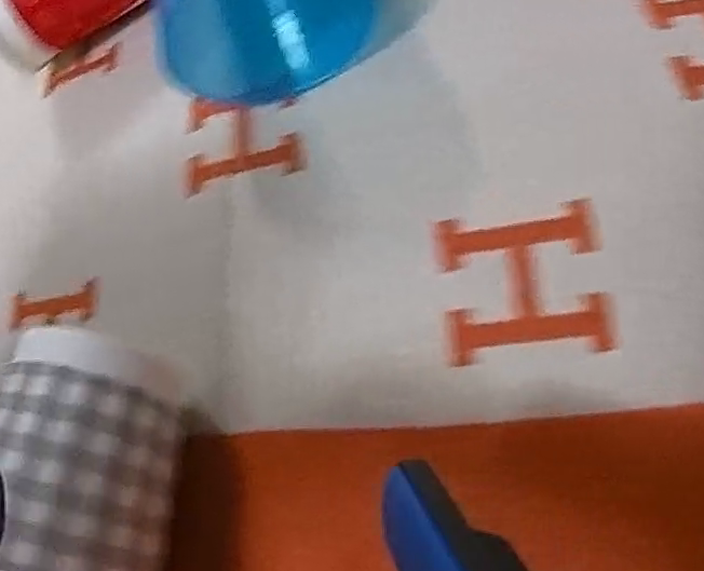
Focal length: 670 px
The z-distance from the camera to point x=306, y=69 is 22.9 cm.
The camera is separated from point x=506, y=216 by 18.9 cm.
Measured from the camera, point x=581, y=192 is 18.3 cm away.
